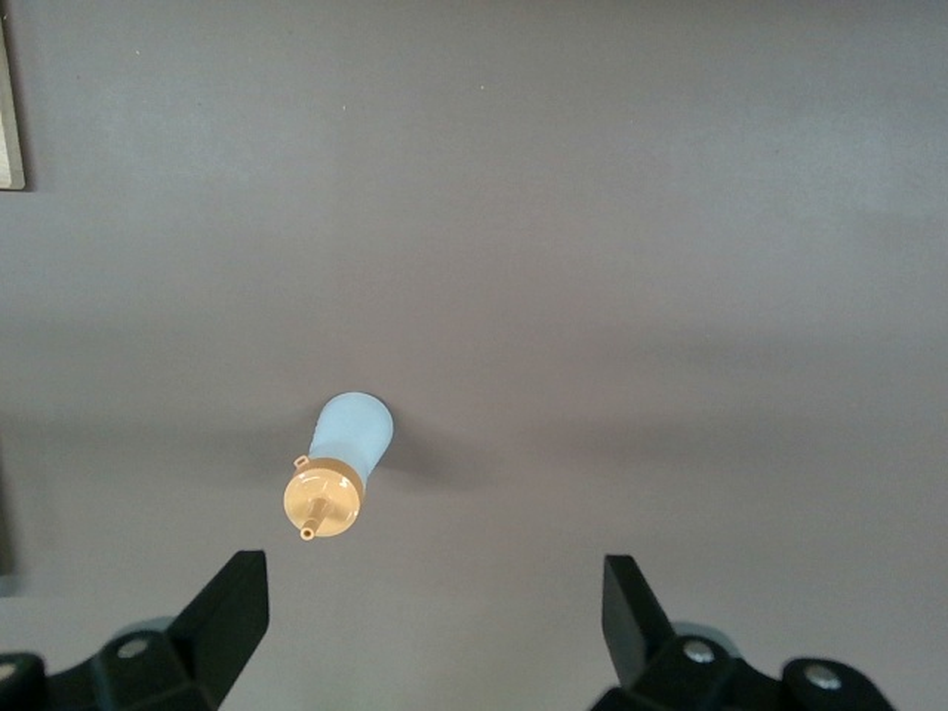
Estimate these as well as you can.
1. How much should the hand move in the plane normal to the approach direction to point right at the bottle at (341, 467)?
8.3 cm left; 4.5 cm down
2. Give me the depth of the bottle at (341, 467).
40.4 cm
